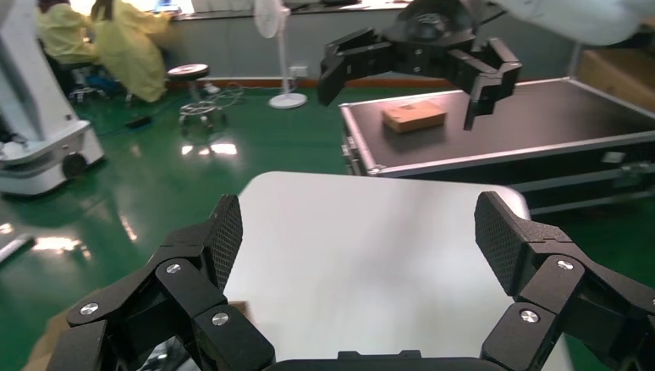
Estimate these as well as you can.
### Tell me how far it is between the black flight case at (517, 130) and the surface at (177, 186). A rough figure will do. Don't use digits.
one hundred ninety-seven centimetres

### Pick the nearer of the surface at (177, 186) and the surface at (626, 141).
the surface at (626, 141)

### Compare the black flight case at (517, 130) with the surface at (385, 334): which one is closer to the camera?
the surface at (385, 334)

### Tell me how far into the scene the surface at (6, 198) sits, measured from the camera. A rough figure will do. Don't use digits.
two hundred twenty-three centimetres

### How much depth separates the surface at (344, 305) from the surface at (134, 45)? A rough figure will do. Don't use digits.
two hundred eighty-one centimetres

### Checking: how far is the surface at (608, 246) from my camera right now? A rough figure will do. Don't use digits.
one hundred seventy centimetres

